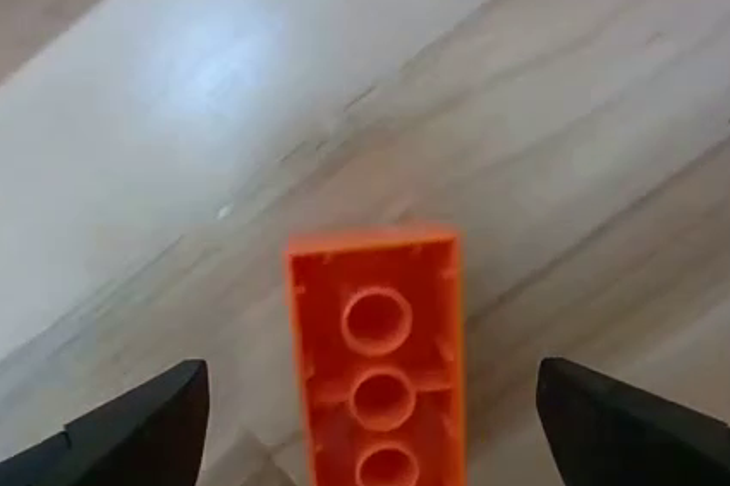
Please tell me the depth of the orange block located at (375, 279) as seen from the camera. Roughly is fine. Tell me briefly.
106 mm from the camera.
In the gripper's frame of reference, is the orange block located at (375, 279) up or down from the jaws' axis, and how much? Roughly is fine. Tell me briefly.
Go 21 mm up.
